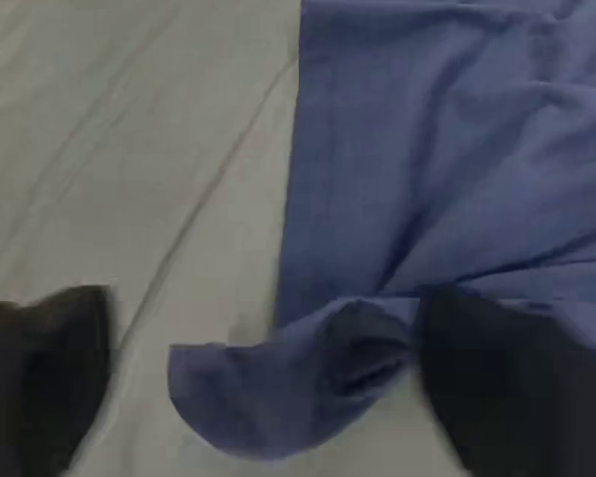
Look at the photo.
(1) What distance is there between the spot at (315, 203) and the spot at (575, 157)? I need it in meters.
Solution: approx. 0.14 m
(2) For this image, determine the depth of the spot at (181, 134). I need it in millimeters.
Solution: approx. 204 mm
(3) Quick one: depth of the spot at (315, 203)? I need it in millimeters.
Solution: approx. 189 mm
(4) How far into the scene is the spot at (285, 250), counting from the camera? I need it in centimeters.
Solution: approx. 18 cm
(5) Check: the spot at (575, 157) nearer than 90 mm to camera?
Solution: no
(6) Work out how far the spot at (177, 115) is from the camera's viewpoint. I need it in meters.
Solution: approx. 0.21 m
